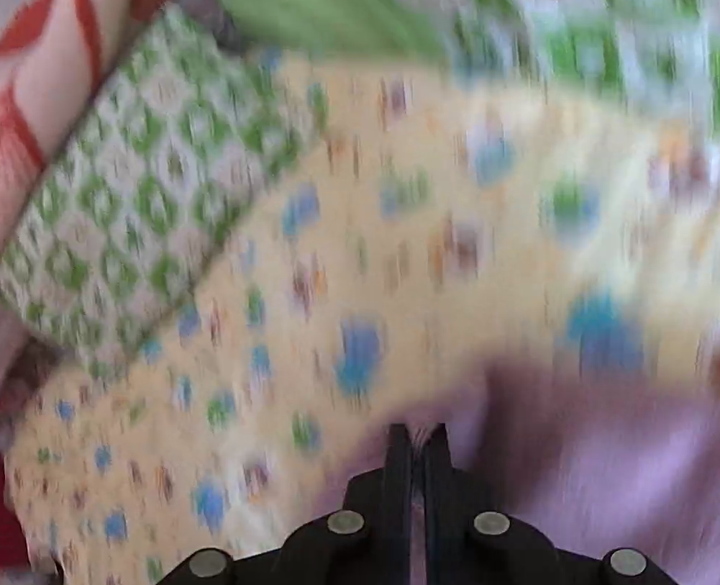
Looking at this photo, what's the depth of pixel [606, 173]? Answer: 14.7 cm, roughly.
Of pixel [114, 419] and pixel [323, 566], which one is farther from the camera? Answer: That's pixel [114, 419].
Which object has the greater depth, pixel [261, 288] or pixel [545, 106]? Answer: My answer is pixel [261, 288].
Which one's further back, pixel [640, 239] or pixel [275, 357]? Answer: Pixel [275, 357], I'd say.
